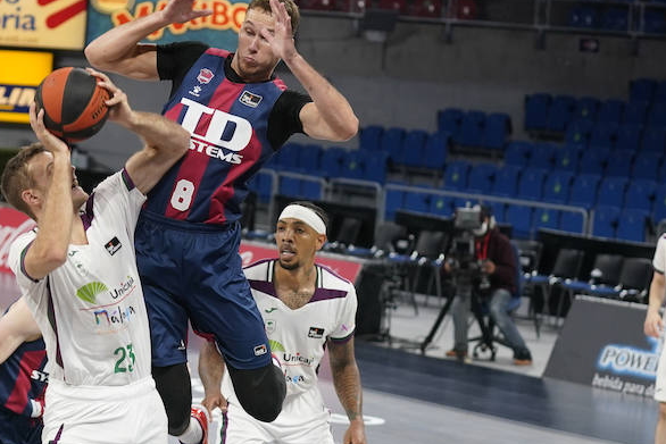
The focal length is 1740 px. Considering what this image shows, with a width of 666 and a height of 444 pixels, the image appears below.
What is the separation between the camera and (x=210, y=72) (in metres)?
7.21

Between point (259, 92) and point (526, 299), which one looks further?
point (526, 299)

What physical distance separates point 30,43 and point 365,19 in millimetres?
6089

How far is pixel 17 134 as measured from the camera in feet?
103

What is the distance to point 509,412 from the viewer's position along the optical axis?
15771mm

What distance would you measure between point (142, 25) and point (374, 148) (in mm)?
20621

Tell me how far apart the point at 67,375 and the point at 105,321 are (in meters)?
0.26

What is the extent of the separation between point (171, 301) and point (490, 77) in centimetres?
2159

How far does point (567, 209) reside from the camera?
74.5 ft

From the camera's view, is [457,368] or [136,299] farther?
[457,368]

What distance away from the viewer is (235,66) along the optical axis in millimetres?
7154

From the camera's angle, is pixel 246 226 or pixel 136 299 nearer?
pixel 136 299

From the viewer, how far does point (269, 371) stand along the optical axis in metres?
7.09

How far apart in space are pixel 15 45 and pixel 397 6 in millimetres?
6763

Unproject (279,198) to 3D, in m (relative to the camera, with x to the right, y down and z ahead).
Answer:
(-0.72, -0.32, 23.27)

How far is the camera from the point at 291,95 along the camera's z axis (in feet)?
23.5

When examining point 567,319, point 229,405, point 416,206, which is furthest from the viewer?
point 416,206

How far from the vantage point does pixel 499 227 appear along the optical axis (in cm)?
1987

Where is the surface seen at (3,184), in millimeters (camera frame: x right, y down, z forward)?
(-1304, -149, 6840)

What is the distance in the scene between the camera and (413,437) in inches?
555

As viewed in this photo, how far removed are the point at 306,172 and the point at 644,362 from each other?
1034 cm

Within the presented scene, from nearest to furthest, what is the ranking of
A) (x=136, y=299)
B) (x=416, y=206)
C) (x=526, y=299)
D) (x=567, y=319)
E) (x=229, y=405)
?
(x=136, y=299) → (x=229, y=405) → (x=567, y=319) → (x=526, y=299) → (x=416, y=206)

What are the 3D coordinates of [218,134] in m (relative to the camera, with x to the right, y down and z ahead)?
(-0.46, -0.35, 7.03)
